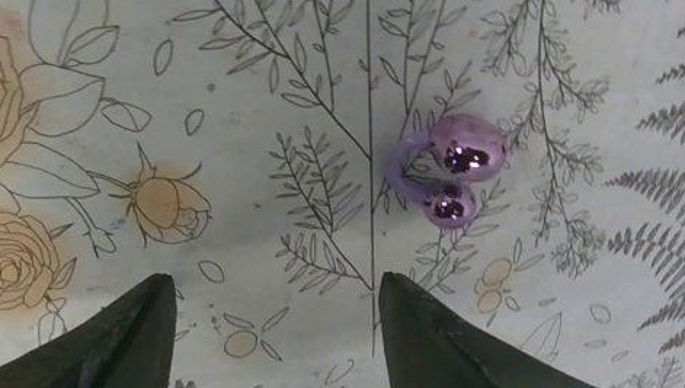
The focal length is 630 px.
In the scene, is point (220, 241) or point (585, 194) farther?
point (585, 194)

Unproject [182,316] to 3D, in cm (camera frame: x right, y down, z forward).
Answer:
(-4.1, 3.1, 15.6)

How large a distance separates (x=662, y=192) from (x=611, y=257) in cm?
2.4

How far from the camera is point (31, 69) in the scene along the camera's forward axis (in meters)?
0.12

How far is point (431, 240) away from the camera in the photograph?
6.87 inches

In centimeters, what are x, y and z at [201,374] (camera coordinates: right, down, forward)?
(-3.9, 4.9, 16.7)

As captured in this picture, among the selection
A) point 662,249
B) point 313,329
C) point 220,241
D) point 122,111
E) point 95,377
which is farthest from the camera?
point 662,249

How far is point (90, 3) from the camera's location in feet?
0.39

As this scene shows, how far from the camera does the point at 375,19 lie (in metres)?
0.14

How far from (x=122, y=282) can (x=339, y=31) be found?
0.254ft

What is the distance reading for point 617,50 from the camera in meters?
0.17

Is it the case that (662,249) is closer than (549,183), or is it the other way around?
(549,183)

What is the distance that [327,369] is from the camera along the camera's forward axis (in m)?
0.18

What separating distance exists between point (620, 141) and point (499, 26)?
0.06 meters

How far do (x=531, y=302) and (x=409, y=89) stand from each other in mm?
88

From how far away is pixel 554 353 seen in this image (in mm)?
216

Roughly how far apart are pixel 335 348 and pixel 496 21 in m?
0.10

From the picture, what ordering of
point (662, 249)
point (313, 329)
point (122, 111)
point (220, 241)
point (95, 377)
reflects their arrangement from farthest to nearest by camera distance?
point (662, 249)
point (313, 329)
point (220, 241)
point (122, 111)
point (95, 377)

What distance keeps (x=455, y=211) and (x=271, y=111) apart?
0.05m

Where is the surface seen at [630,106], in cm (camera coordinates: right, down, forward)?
(7.7, -2.3, 17.8)

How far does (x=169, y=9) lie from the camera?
12.3cm

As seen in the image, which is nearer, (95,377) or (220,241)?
(95,377)

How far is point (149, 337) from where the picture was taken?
0.12m
